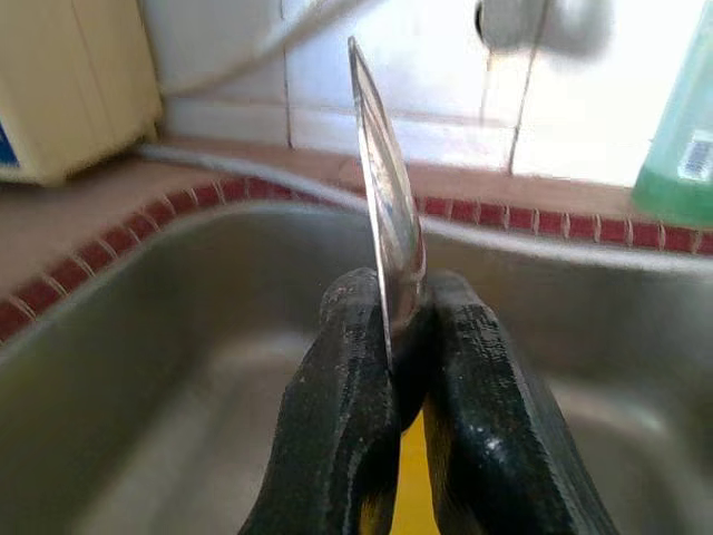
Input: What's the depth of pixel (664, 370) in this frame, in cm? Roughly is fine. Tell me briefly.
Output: The distance from the camera to pixel (664, 370) is 30 cm.
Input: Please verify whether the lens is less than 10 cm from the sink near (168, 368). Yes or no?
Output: No.
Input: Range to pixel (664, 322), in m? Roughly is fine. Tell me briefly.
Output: In this image, the depth of pixel (664, 322) is roughly 0.28 m.
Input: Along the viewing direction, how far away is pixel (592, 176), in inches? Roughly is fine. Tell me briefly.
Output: Pixel (592, 176) has a depth from the camera of 14 in.
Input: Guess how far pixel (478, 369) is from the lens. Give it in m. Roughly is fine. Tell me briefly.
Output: The camera is separated from pixel (478, 369) by 0.06 m.
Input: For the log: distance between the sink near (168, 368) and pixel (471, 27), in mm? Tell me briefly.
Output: Straight-line distance, the sink near (168, 368) to pixel (471, 27): 329 mm.
